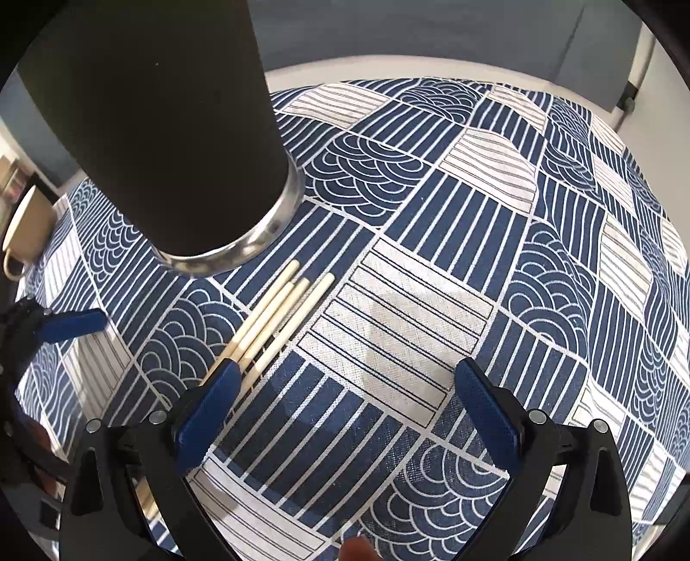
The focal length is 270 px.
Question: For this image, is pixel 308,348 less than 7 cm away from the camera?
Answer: nope

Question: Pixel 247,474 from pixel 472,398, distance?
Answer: approx. 0.108 m

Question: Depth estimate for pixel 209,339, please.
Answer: approx. 0.125 m

